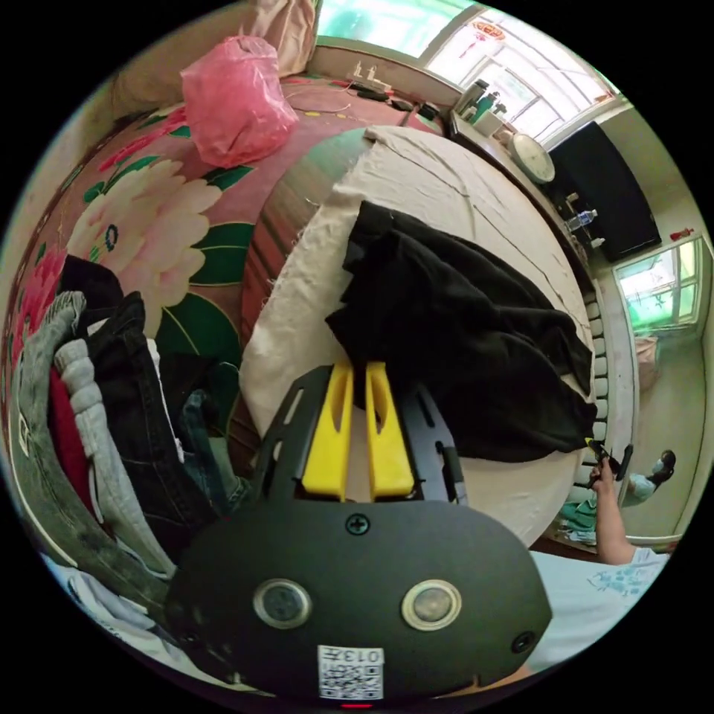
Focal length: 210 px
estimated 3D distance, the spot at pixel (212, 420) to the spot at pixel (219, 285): 234 millimetres
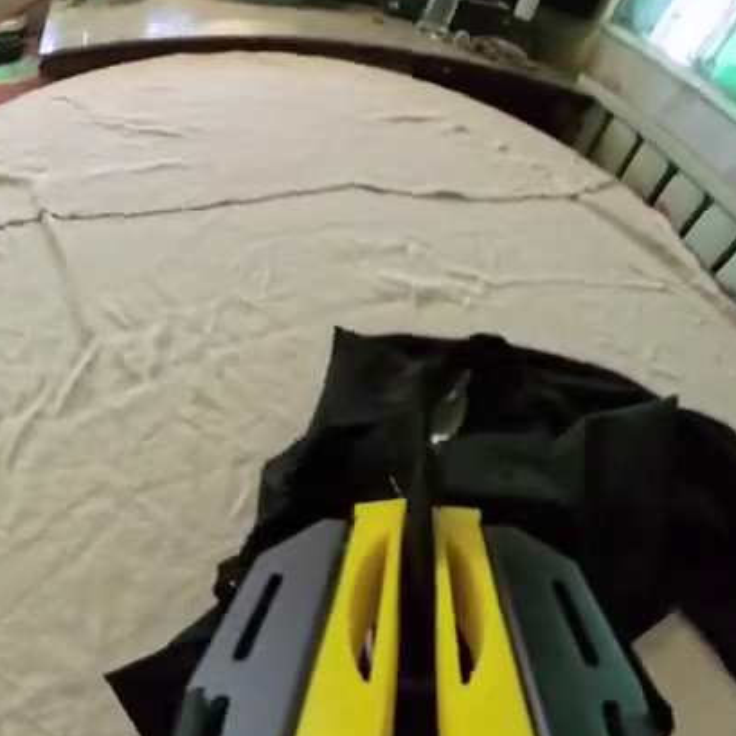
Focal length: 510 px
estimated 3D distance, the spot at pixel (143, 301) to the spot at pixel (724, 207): 1537 millimetres
